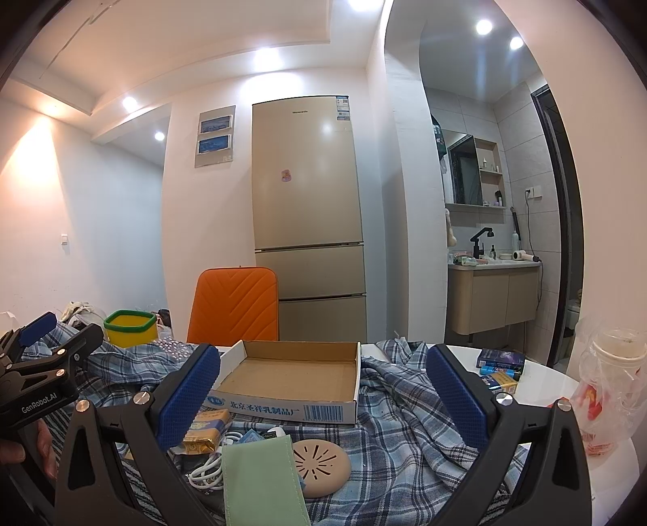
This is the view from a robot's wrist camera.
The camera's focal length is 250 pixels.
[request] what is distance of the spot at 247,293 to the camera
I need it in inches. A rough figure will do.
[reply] 30
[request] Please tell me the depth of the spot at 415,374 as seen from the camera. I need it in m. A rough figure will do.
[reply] 0.34
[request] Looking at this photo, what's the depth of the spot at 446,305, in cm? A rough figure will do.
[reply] 126
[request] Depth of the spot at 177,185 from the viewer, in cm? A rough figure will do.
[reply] 159
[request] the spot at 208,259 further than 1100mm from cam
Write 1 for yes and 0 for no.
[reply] 1
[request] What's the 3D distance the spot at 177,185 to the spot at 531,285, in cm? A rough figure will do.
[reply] 266
